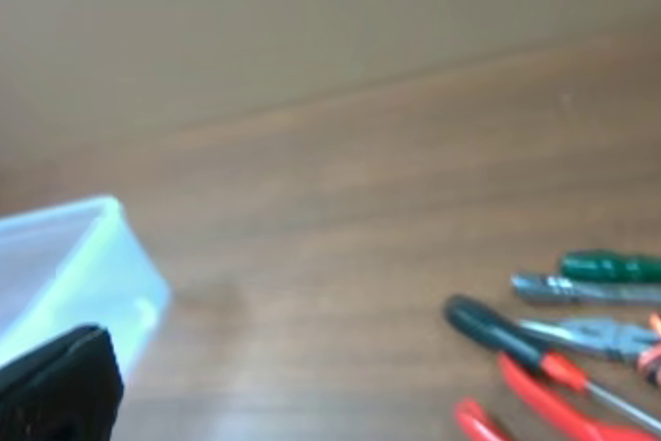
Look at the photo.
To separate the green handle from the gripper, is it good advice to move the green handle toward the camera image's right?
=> yes
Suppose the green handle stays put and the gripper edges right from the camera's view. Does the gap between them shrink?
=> yes
